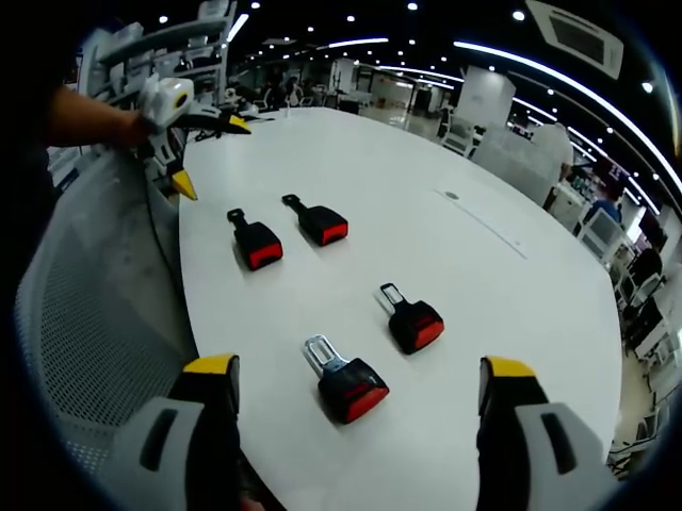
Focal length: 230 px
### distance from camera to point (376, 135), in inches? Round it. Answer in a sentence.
The depth of point (376, 135) is 36 inches.

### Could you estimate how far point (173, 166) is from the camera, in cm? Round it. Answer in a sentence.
Point (173, 166) is at a depth of 22 centimetres.

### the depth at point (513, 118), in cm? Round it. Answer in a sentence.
From the lens, point (513, 118) is about 340 centimetres away.

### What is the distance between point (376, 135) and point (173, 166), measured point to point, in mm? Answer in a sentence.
The actual distance between point (376, 135) and point (173, 166) is close to 904 millimetres.

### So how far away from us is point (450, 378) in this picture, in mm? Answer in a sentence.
Point (450, 378) lies at roughly 201 millimetres from the camera.

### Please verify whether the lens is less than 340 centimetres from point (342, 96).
no

